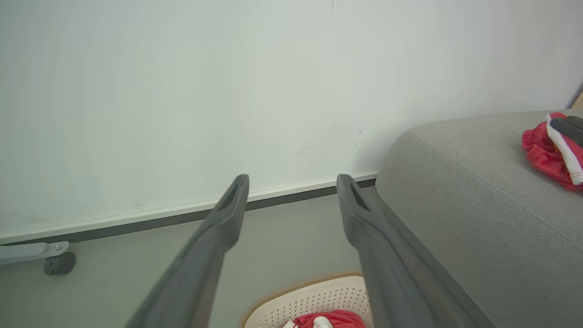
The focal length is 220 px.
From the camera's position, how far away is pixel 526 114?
0.643 metres

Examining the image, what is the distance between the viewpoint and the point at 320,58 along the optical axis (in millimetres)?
536

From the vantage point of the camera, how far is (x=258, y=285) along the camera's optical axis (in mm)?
549

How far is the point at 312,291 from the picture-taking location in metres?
0.428

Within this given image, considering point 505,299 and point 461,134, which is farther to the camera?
point 461,134

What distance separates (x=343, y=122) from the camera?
665 millimetres

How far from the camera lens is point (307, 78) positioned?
556 mm

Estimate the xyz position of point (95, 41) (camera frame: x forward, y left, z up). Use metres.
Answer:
(0.387, 0.372, 0.249)

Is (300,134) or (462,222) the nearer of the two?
(462,222)

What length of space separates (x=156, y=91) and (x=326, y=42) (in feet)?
1.325

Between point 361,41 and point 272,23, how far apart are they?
0.231 m

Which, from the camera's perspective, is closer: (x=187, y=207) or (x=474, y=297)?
(x=474, y=297)

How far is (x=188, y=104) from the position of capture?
0.503 metres

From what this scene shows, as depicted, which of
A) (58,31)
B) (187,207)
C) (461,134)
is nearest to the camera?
(58,31)

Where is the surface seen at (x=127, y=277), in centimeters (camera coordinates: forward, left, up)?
(54.0, 42.4, -26.5)

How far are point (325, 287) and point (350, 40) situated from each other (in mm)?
571

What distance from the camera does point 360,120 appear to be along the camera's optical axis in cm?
68.2

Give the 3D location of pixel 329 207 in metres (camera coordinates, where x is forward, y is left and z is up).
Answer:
(0.779, -0.128, -0.118)

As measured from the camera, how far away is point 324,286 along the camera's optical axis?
1.418ft

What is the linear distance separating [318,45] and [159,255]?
0.692 meters

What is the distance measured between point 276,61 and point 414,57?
0.405 metres

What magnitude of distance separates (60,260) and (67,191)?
0.169 m

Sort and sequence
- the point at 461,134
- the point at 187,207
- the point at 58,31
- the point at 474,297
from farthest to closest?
1. the point at 187,207
2. the point at 461,134
3. the point at 474,297
4. the point at 58,31
